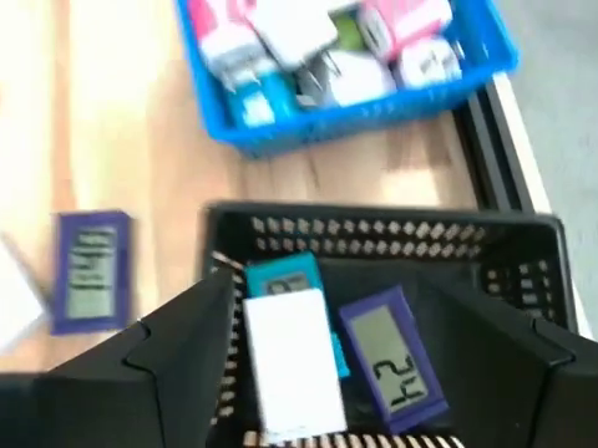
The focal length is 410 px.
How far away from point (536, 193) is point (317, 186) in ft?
0.392

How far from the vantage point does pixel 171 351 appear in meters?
0.065

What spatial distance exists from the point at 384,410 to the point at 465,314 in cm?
13.8

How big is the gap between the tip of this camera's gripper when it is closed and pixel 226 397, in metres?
0.093

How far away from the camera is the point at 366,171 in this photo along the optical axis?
236 millimetres

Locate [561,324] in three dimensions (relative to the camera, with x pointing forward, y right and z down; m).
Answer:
(0.172, 0.111, 0.043)

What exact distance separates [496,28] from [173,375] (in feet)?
0.690

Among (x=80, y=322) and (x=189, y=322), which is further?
(x=80, y=322)

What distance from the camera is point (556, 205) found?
43.27 inches

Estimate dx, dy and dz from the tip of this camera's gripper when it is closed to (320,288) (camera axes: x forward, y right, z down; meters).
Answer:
(0.093, 0.001, 0.014)

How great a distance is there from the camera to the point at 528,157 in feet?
0.741

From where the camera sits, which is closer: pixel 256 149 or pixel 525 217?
pixel 525 217

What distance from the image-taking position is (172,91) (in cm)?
24.6

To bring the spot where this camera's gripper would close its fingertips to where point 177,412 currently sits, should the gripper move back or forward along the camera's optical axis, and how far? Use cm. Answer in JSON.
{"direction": "back", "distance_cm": 4.2}

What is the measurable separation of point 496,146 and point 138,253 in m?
0.205

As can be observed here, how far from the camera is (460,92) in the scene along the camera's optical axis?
0.670ft

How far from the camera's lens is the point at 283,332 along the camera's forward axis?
179 mm

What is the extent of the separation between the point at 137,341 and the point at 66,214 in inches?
6.80

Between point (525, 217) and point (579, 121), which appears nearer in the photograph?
point (525, 217)

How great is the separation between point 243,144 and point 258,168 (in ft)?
0.129

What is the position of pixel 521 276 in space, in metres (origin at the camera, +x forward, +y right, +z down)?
(0.194, 0.106, 0.025)

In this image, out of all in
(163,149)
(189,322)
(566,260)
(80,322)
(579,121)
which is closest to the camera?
(189,322)

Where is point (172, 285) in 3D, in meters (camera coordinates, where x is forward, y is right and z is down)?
(0.216, -0.068, 0.033)

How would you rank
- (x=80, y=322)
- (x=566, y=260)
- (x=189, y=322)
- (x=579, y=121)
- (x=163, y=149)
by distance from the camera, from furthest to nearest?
(x=579, y=121)
(x=163, y=149)
(x=80, y=322)
(x=566, y=260)
(x=189, y=322)

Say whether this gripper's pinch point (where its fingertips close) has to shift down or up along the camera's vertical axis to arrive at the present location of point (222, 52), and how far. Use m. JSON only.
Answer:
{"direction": "up", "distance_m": 0.099}

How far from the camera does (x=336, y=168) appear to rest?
0.774 feet

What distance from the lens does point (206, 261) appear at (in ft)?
0.547
